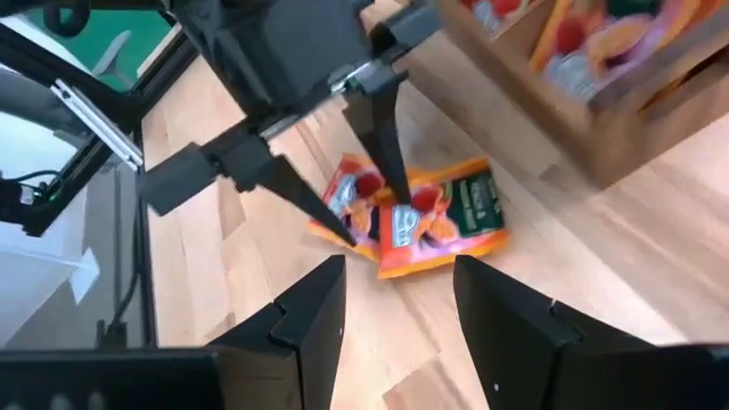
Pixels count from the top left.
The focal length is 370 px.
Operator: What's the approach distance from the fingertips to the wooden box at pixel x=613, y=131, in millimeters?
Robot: 50 millimeters.
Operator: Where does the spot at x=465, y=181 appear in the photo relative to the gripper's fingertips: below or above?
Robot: Above.
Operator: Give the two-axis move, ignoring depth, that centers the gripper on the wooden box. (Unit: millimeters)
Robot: Right: 85 millimeters, up: 32 millimeters.
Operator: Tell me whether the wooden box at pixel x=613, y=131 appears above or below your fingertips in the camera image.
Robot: Above.
